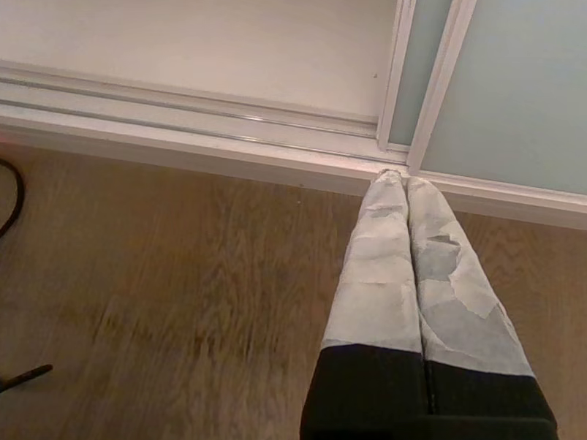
> Depth to the point at <35, 381>, please. No need to be exact.
Roughly 27 inches.
> The point at <264, 289> — depth? No need to be exact.
28 inches.
> Is the gap between the camera and the point at <39, 251> smaller than 60 inches?
Yes.
> Is the point at <156, 252> further away from the camera than the point at <525, 101>?
Yes.
> Range to the point at <218, 206>? No need to be exact.
Maybe 31 inches.
> Are the camera and the point at <15, 419> separated by more than 21 inches?
Yes.
> What is the Euclidean distance between the point at <264, 289> and the point at <15, 419>? No need to be exact.
Straight line: 14 inches.
